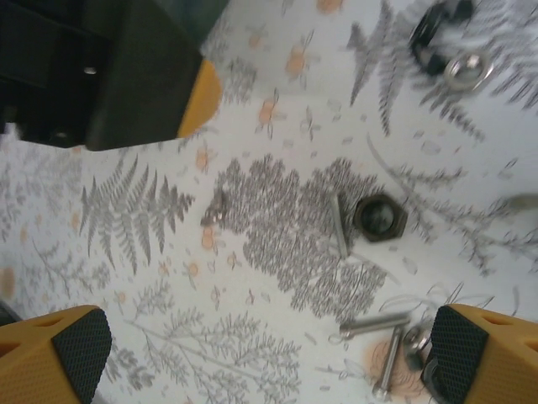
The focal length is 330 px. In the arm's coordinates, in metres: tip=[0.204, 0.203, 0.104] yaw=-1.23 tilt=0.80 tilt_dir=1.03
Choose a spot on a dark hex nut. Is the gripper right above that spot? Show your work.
Dark hex nut: pixel (380, 217)
Where the gripper would land: (371, 285)
Offset right in the image ~ 0.006 m
Offset up in the image ~ 0.035 m
Image right, in the arm's axes = (cos(yaw), sin(yaw)) = (cos(-1.23), sin(-1.23)) = (0.334, -0.942)
Image up, in the arm's axes = (-sin(yaw), cos(yaw)) = (0.942, 0.334)
Move = offset right * image right + offset up * image up = 0.006 * (0.334, -0.942) + 0.035 * (0.942, 0.334) = (0.035, 0.006) m
New position = tip + move = (0.204, 0.203) + (0.035, 0.006) = (0.239, 0.209) m
Length of the move = sqrt(0.035**2 + 0.006**2) = 0.036 m
Lined up (within 0.02 m)? 0.036 >= 0.02, so no
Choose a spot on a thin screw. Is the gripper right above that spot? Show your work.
Thin screw: pixel (338, 224)
Where the gripper would land: (371, 285)
Offset right in the image ~ -0.016 m
Offset up in the image ~ 0.032 m
Image right, in the arm's axes = (cos(yaw), sin(yaw)) = (cos(-1.23), sin(-1.23)) = (0.334, -0.942)
Image up, in the arm's axes = (-sin(yaw), cos(yaw)) = (0.942, 0.334)
Move = offset right * image right + offset up * image up = -0.016 * (0.334, -0.942) + 0.032 * (0.942, 0.334) = (0.025, 0.026) m
New position = tip + move = (0.204, 0.203) + (0.025, 0.026) = (0.229, 0.229) m
Length of the move = sqrt(0.025**2 + 0.026**2) = 0.036 m
Lined up (within 0.02 m)? 0.036 >= 0.02, so no
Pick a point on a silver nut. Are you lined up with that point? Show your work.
Silver nut: pixel (468, 69)
Where the gripper would land: (371, 285)
Offset right in the image ~ 0.051 m
Offset up in the image ~ 0.102 m
Image right, in the arm's axes = (cos(yaw), sin(yaw)) = (cos(-1.23), sin(-1.23)) = (0.334, -0.942)
Image up, in the arm's axes = (-sin(yaw), cos(yaw)) = (0.942, 0.334)
Move = offset right * image right + offset up * image up = 0.051 * (0.334, -0.942) + 0.102 * (0.942, 0.334) = (0.113, -0.014) m
New position = tip + move = (0.204, 0.203) + (0.113, -0.014) = (0.317, 0.189) m
Length of the move = sqrt(0.113**2 + (-0.014)**2) = 0.114 m
Lined up (within 0.02 m)? 0.114 >= 0.02, so no
